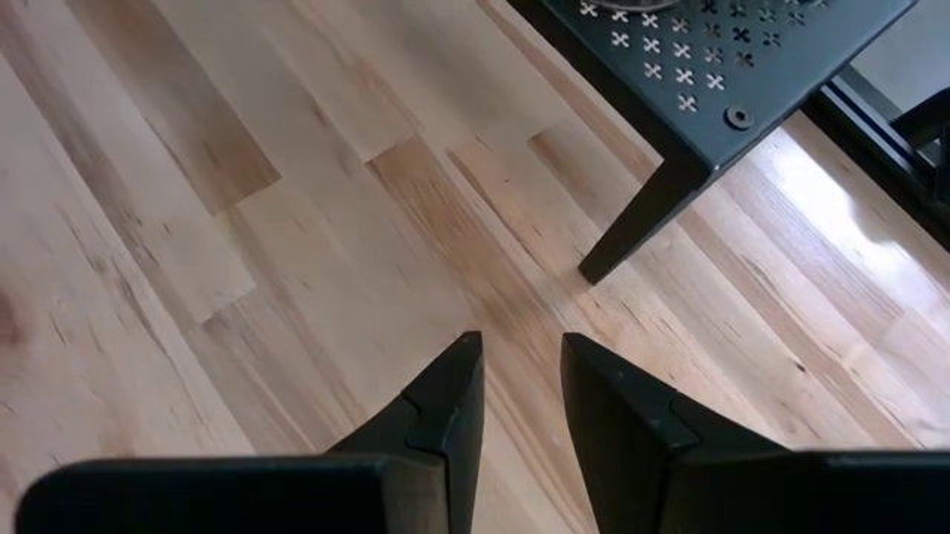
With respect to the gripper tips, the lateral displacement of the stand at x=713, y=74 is 2.7 inches right.
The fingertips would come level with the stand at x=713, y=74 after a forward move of 3.3 inches.
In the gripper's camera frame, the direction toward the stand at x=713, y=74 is up.
